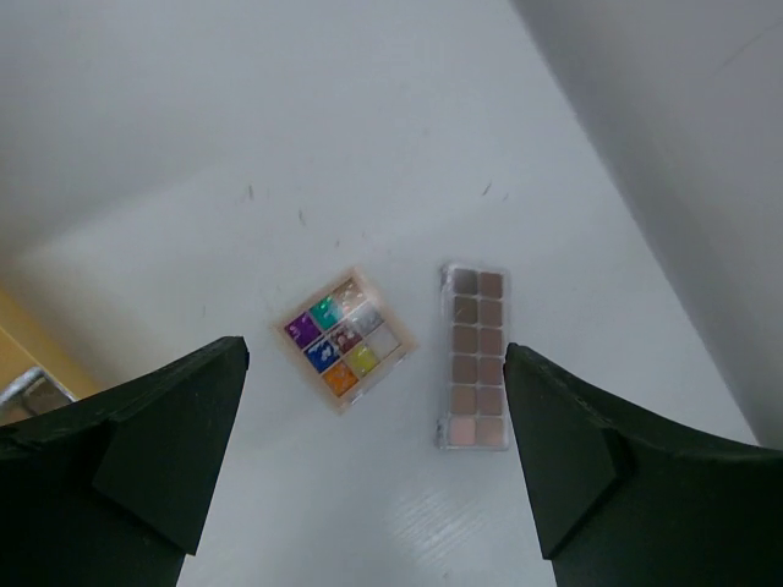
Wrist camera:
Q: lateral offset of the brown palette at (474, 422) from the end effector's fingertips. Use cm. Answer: right by 6.2
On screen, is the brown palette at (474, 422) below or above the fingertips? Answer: below
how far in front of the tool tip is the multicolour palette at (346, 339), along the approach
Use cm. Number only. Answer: 9.7
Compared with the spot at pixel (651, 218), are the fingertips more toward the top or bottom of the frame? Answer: bottom
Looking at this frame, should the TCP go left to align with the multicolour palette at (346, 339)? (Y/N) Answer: Y
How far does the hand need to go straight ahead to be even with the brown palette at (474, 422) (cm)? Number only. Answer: 6.3
